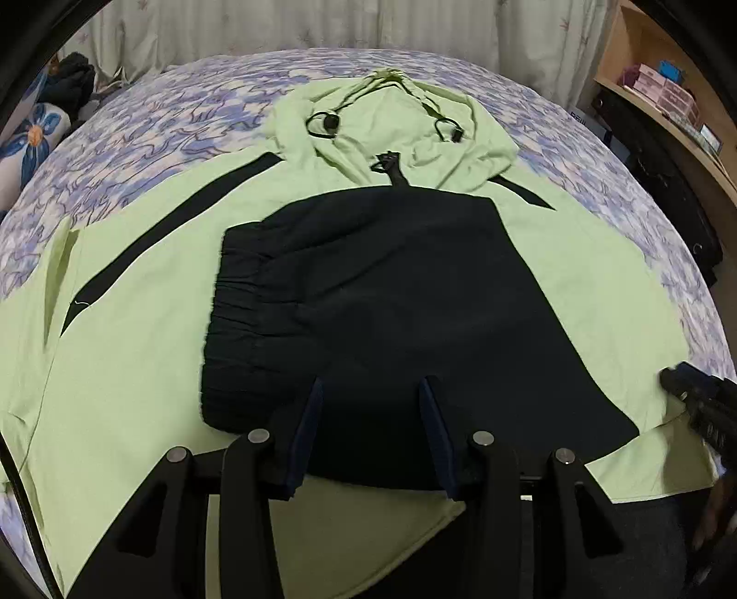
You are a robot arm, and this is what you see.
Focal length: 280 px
the spot at (276, 346) z distance from camera	12 cm
farther item, the spot at (426, 418) vs the spot at (257, 261)	the spot at (257, 261)
the spot at (238, 331) depth	12 cm
the spot at (402, 402) camera range	11 cm
more distant: the spot at (257, 287) or the spot at (395, 167)	the spot at (395, 167)
range the spot at (402, 402) to the spot at (395, 167)	19 cm
